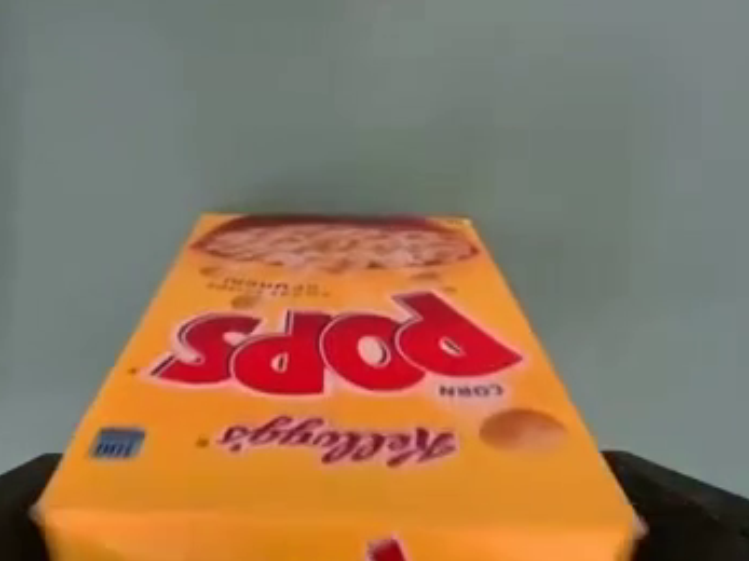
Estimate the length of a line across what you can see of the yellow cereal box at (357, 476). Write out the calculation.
Real size ≈ 7.1 cm
Edge pixels: (65, 456), (620, 495)
Size in the image = √((620 - 65)² + (495 - 456)²) = 556 px
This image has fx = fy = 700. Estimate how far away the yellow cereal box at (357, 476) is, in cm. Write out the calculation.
Depth = focal length × real size / size in the image = 700 × 7.1 / 556 = 8.9 cm
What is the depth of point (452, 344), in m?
0.121
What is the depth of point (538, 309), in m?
0.198
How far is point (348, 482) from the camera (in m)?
0.089
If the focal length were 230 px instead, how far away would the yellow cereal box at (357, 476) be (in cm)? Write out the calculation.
Depth = focal length × real size / size in the image = 230 × 7.1 / 556 = 2.9 cm
